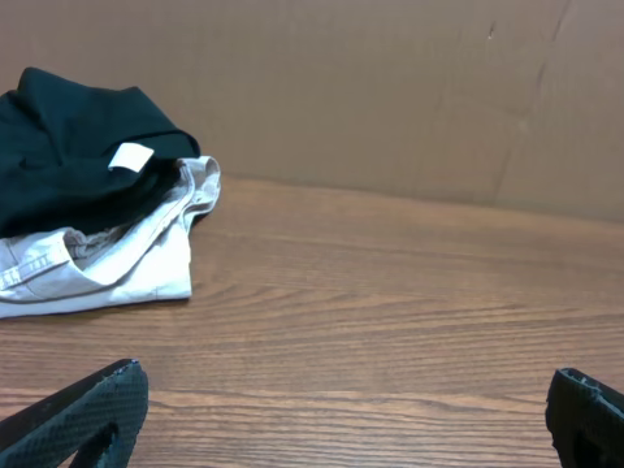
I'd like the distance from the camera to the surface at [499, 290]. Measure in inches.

18.0

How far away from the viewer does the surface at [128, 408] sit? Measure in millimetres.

92

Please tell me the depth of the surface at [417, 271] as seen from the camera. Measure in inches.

18.5

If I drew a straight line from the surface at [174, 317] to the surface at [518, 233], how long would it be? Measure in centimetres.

48.6

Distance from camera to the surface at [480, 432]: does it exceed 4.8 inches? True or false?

True

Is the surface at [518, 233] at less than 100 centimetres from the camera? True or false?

True

